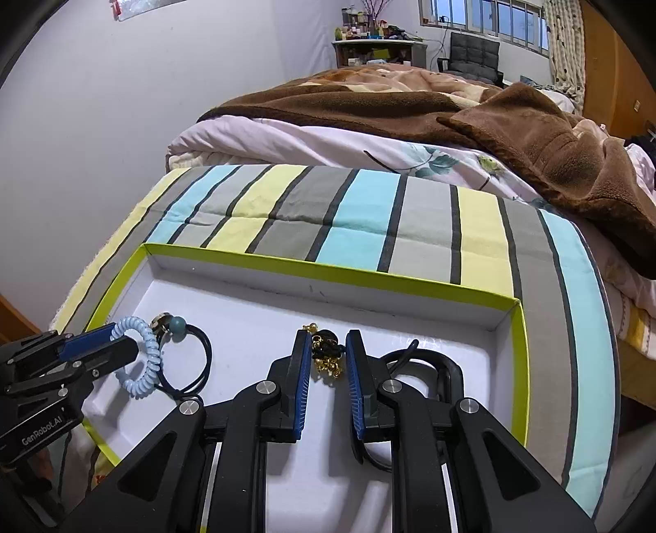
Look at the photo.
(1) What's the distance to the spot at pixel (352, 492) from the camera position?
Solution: Looks like 8.9 cm.
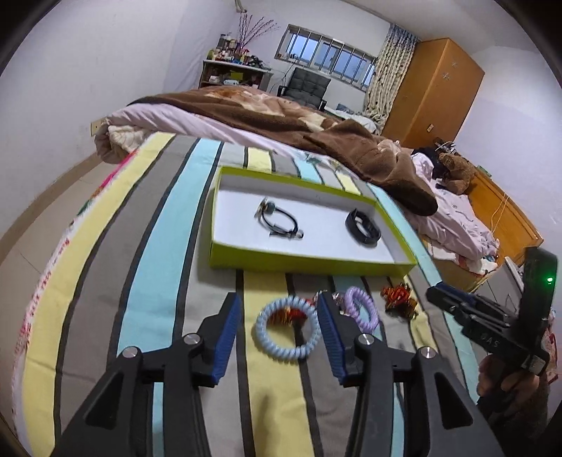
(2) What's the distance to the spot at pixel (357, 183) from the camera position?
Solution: Looks like 48.6 cm.
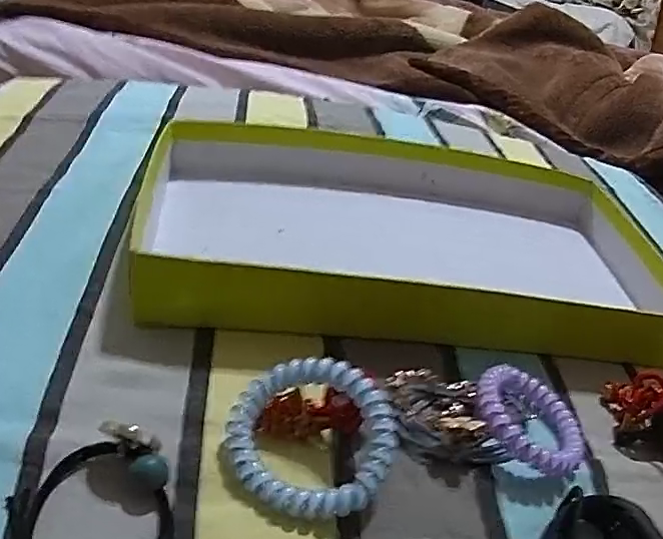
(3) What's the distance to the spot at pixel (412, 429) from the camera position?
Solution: Looks like 21.5 cm.
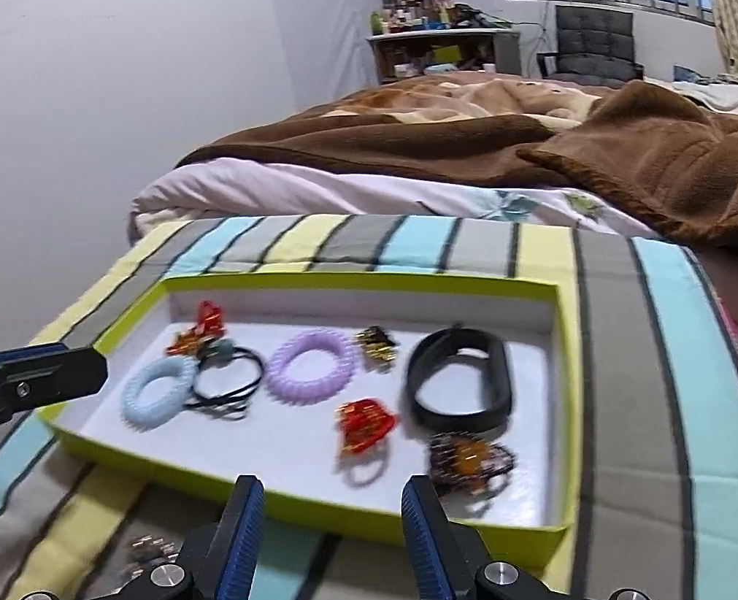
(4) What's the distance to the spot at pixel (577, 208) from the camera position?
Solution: Looks like 49.4 cm.
